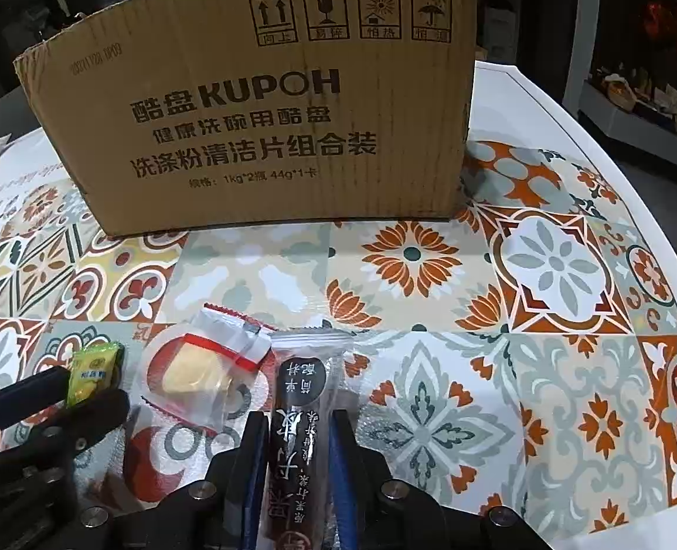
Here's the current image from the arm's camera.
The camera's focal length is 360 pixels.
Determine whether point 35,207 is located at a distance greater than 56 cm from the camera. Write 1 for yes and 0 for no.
0
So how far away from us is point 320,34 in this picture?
About 12.8 cm
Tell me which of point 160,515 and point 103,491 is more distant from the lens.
Point 103,491
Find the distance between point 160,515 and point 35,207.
About 39.2 cm
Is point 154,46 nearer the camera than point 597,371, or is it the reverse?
Point 154,46
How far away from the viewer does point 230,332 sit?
About 16.4 cm
